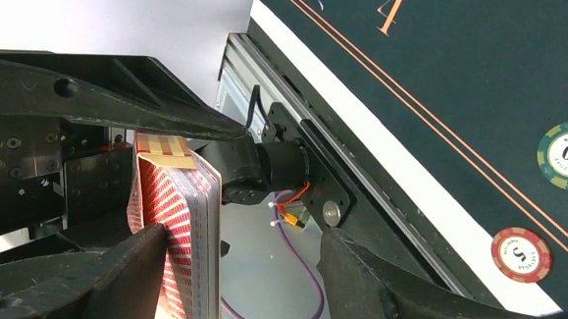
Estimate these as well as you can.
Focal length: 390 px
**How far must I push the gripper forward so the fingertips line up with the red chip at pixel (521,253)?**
55 mm.

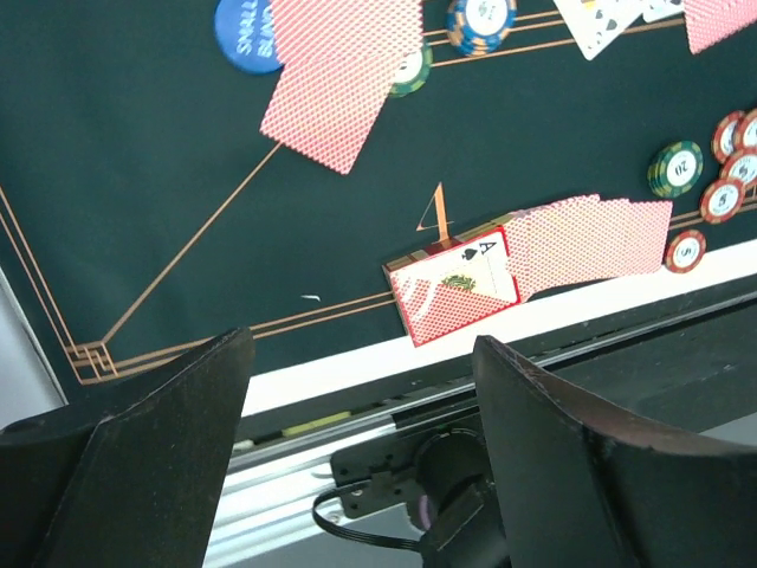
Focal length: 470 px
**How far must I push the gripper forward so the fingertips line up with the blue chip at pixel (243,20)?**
212 mm.

